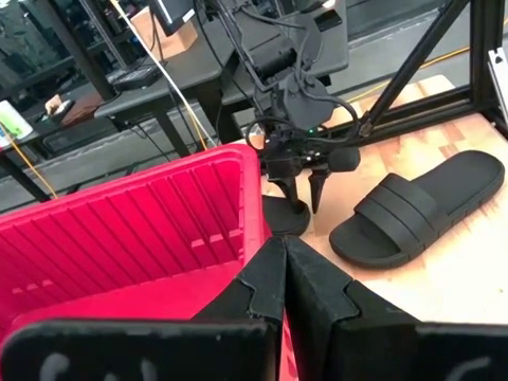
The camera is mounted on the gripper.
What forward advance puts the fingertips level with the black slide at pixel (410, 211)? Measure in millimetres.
324
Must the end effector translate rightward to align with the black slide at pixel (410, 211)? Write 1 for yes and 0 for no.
1
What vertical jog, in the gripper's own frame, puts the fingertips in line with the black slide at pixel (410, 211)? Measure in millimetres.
122 down
